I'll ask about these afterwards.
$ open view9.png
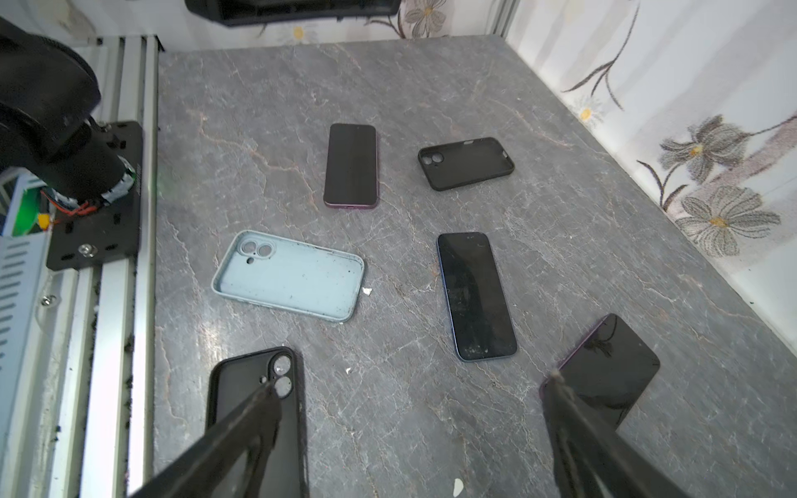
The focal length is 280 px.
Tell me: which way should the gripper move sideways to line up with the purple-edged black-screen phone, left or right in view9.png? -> Right
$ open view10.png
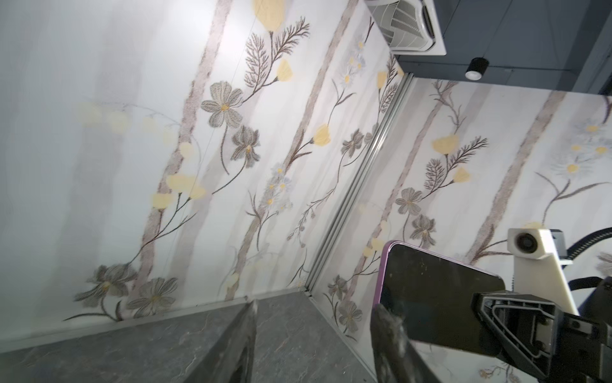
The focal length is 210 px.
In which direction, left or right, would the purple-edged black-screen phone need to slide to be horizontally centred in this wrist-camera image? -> Left
